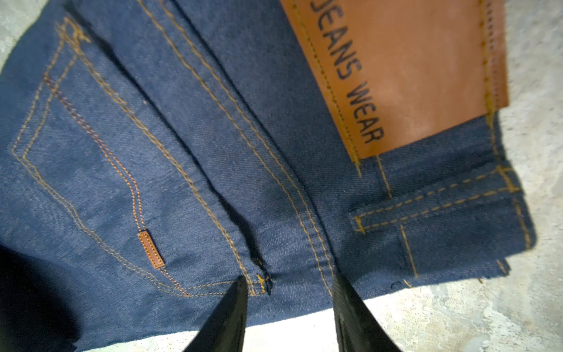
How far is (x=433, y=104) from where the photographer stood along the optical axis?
69mm

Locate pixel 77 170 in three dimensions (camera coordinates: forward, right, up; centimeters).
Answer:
(12.5, -13.1, 0.3)

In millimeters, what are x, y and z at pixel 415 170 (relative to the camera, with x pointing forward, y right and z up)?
(81, 54, 2)

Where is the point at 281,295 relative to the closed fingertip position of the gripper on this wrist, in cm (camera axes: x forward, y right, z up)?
(2.6, -0.3, -1.9)

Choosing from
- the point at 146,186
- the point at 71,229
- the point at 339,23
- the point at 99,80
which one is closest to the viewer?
the point at 339,23

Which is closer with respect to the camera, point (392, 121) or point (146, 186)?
point (392, 121)

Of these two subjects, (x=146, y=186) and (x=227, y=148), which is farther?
(x=146, y=186)

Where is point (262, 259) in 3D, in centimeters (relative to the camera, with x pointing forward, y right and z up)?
(11.9, -1.4, -4.8)

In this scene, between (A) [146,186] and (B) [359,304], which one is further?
(A) [146,186]

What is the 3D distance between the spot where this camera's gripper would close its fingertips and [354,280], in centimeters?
3.5

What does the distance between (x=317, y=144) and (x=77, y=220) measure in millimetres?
191

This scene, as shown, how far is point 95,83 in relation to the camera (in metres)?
0.09

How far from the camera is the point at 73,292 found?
20.8cm

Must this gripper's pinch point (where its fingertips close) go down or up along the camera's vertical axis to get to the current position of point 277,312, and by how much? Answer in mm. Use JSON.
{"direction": "down", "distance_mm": 33}

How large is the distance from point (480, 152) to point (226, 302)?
0.11m

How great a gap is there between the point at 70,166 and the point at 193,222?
3.39 inches

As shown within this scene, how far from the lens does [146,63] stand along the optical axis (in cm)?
7.9

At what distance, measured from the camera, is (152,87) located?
0.274 ft

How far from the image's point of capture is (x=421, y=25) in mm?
61

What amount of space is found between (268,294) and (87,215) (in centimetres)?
14.5

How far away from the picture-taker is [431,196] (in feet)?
0.26

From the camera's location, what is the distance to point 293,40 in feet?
0.23

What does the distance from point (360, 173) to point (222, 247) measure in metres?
0.09

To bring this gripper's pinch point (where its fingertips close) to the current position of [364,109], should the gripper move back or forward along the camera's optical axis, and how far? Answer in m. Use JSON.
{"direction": "back", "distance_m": 0.021}

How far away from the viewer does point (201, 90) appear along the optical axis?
3.16 inches

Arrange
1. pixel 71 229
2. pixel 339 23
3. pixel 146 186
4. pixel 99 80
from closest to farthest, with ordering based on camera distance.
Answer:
pixel 339 23 < pixel 99 80 < pixel 146 186 < pixel 71 229

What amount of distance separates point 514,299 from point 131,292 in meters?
0.27
